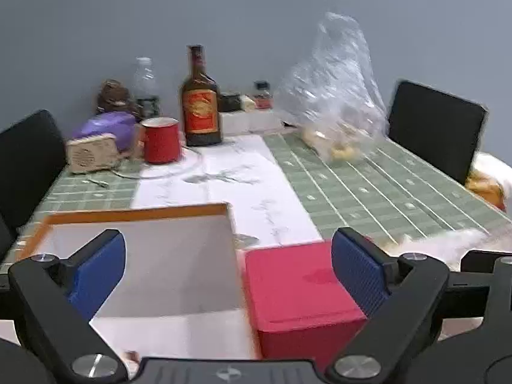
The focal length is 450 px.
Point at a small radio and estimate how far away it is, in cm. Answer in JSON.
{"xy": [91, 153], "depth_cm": 98.2}
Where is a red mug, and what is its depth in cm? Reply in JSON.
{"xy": [161, 141], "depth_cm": 99.9}
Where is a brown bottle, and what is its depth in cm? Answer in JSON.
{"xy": [200, 108], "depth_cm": 111.2}
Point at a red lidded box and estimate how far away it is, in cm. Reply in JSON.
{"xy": [304, 293], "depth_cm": 31.6}
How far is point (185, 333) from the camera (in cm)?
45.2
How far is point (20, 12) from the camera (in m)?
1.171
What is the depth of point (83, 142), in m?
0.970
